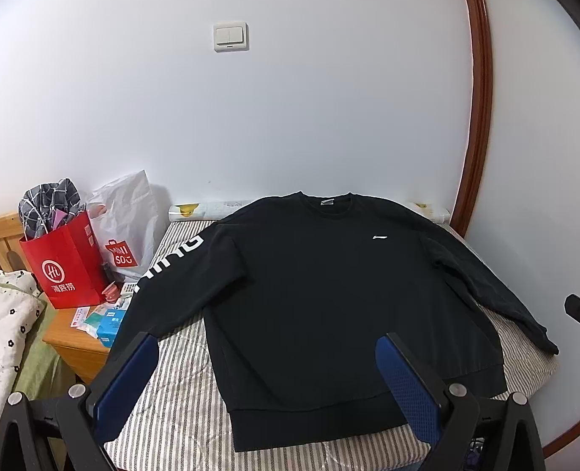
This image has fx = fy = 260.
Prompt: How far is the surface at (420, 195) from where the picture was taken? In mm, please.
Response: Around 780 mm.

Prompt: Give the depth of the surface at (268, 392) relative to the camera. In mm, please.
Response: Around 274 mm.

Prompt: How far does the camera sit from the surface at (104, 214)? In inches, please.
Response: Around 21.4 in.

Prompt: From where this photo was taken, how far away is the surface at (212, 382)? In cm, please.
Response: Around 29.8 cm.

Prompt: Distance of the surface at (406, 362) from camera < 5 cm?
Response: Nope.

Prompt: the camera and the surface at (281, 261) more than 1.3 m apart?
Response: Nope.

